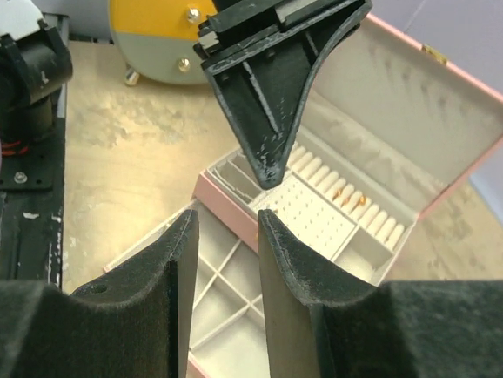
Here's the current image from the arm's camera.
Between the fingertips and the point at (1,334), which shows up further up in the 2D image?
the fingertips
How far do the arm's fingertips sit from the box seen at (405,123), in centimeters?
roughly 39.2 cm
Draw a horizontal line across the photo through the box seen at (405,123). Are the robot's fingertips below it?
yes
